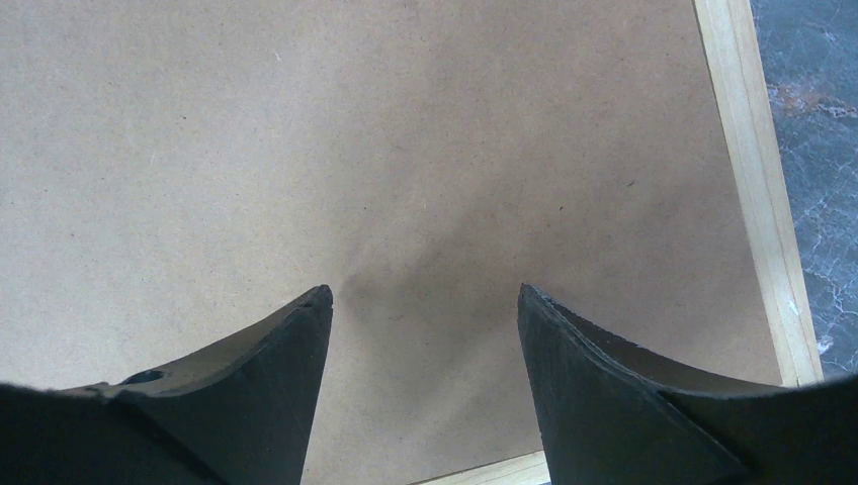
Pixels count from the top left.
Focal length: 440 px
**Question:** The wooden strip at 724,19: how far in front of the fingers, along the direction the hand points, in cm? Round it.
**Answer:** 6 cm

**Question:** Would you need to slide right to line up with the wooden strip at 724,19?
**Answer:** yes

